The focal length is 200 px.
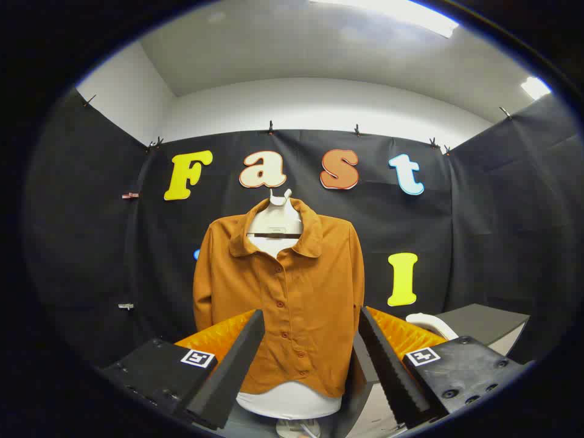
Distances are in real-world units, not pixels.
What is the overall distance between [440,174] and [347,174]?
685mm

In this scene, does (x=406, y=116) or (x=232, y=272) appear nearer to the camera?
(x=232, y=272)

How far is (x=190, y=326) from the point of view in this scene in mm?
737

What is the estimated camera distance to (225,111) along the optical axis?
3.993 ft

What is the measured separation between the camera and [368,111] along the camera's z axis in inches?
49.44

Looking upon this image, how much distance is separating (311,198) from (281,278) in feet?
1.911

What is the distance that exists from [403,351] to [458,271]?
1.198 m

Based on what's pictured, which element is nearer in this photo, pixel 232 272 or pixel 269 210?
pixel 232 272

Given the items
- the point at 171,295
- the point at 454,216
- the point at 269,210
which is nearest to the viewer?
the point at 269,210

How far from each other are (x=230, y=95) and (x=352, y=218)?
1.477 meters

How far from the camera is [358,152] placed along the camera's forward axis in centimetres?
102.1

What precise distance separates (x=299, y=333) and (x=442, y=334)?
356 millimetres

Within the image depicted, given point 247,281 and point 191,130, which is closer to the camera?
point 247,281

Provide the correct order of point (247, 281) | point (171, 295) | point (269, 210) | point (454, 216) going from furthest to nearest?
point (454, 216)
point (171, 295)
point (269, 210)
point (247, 281)

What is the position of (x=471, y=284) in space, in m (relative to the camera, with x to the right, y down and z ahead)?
(0.984, 0.411, 0.707)

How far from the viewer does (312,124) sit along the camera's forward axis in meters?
1.165

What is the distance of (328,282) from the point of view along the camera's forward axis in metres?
0.430

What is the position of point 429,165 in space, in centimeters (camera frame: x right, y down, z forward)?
(88.0, -41.6, 103.4)

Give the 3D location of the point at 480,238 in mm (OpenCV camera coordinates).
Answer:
(1042, 108, 727)

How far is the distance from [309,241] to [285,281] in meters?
0.121

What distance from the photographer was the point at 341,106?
1.257m

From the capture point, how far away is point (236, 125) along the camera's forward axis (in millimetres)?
1166

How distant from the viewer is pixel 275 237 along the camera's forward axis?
0.483 m
